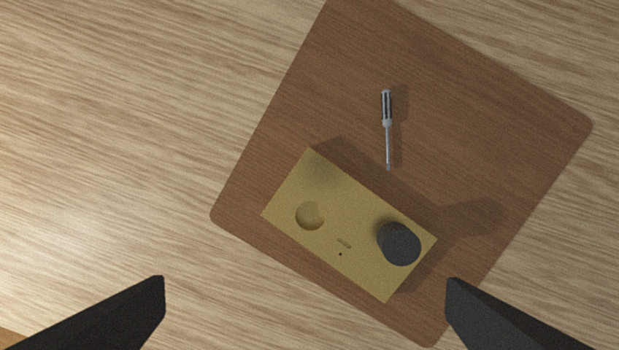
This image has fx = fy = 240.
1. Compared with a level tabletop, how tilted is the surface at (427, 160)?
0 degrees.
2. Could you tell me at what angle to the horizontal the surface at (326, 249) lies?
0 degrees.
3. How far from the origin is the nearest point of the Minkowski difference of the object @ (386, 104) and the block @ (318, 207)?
34 millimetres.
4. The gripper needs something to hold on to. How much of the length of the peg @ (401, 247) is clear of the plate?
31 millimetres.
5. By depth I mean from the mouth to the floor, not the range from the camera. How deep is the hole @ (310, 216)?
15 millimetres.
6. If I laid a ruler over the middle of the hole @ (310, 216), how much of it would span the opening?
41 millimetres.
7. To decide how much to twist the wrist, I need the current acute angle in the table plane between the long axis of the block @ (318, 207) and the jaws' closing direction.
35 degrees.
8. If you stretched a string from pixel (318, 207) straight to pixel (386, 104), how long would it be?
162 millimetres.
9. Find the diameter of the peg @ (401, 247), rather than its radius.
46 millimetres.
